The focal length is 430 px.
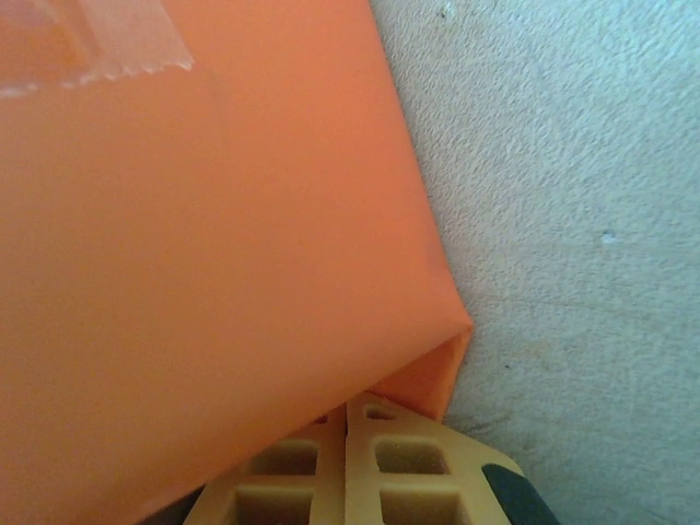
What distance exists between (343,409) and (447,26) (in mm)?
70

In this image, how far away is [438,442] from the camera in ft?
0.233

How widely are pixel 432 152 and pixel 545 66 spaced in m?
0.021

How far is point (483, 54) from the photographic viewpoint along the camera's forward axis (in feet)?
0.220

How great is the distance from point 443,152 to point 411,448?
0.166ft

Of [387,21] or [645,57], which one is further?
[387,21]

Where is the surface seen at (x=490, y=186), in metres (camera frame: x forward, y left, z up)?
(0.069, -0.023, 0.012)

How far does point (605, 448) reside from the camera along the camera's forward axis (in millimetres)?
63

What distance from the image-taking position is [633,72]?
2.17 inches

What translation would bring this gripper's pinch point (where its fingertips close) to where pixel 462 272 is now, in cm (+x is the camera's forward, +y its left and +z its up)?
(-1.9, -1.9, 3.2)

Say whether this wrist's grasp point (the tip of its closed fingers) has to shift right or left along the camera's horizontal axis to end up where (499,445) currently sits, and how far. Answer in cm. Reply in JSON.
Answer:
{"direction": "right", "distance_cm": 2.6}

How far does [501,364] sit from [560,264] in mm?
20

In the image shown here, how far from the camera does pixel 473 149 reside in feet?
0.230

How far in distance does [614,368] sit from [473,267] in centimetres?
2.5

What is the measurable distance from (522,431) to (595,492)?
0.013 meters

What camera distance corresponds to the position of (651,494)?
60 mm

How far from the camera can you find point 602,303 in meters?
0.061

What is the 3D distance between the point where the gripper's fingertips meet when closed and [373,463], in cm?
2.9

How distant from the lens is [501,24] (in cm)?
6.5

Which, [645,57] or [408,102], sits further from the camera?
[408,102]

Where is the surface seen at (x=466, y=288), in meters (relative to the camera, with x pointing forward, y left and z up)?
(0.074, -0.021, -0.005)

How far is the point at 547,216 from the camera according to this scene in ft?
0.210

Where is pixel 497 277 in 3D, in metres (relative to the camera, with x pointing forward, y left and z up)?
(0.070, -0.024, -0.003)
